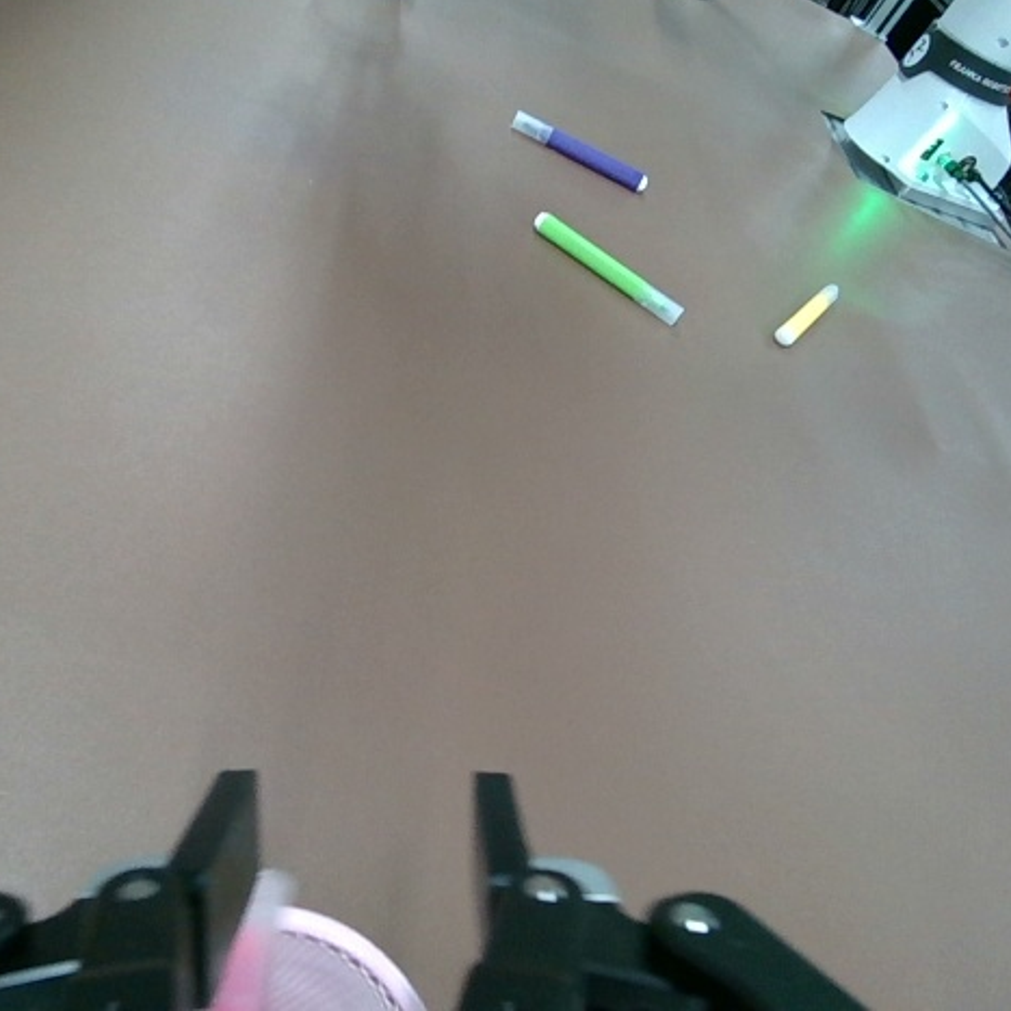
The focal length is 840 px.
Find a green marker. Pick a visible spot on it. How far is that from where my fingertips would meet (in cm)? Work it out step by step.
Where the fingertips would meet: at (363, 818), depth ≈ 16.4 cm
Green marker: at (589, 254), depth ≈ 58.1 cm
Ahead = object depth - fingertip depth = 58.1 - 16.4 = 41.7 cm
Right of the fingertips ≈ 13.1 cm
Down from the fingertips ≈ -23.3 cm
Total distance = √(ahead² + right² + down²) = √(41.7² + 13.1² + (-23.3)²) = 49.5 cm
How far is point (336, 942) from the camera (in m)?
0.227
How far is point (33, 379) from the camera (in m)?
0.379
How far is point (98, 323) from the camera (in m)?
0.412
